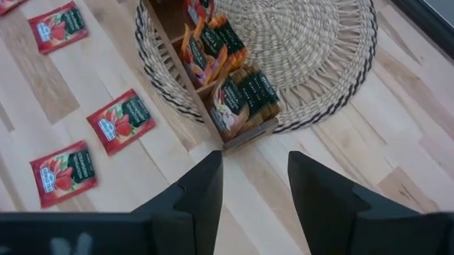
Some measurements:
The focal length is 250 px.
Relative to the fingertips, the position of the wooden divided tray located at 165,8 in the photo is higher.
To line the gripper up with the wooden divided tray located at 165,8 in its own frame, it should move 0.108 meters to the left and 0.073 meters up.
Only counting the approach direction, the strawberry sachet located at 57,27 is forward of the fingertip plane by 0.314 meters.
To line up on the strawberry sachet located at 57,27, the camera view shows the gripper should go up.
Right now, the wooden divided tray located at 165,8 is 0.330 meters from the gripper tips.
